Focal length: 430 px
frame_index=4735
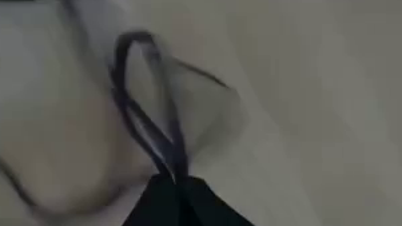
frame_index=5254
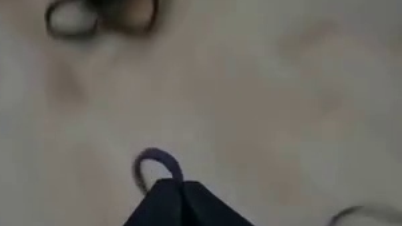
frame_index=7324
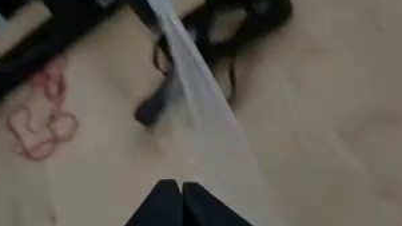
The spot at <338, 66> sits 38.6 centimetres from the camera.
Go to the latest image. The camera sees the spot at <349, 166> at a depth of 33.5 centimetres.
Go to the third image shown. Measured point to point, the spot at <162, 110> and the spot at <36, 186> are 16.8 centimetres apart.
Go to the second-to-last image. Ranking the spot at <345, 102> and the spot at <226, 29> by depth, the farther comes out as the spot at <226, 29>.
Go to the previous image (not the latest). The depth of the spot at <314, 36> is 31.3 centimetres.
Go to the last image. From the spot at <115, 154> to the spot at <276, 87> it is 17.0 centimetres.
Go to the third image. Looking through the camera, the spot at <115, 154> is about 43.7 centimetres away.
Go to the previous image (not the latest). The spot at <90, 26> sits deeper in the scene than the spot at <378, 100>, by 11.0 centimetres.
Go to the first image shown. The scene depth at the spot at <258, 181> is 18.1 centimetres.
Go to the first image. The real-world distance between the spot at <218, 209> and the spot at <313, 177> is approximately 11.0 centimetres.
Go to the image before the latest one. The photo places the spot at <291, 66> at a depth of 30.9 centimetres.
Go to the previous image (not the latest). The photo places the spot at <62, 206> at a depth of 32.1 centimetres.
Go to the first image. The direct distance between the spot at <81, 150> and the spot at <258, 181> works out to 7.3 centimetres.
